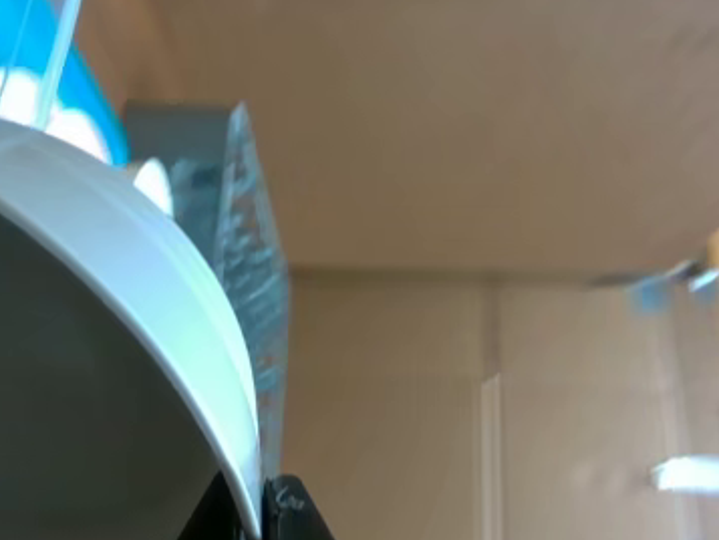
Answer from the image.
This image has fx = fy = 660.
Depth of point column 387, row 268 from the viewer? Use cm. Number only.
117.4
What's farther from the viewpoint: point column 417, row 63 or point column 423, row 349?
point column 423, row 349
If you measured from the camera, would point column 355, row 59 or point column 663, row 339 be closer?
point column 355, row 59
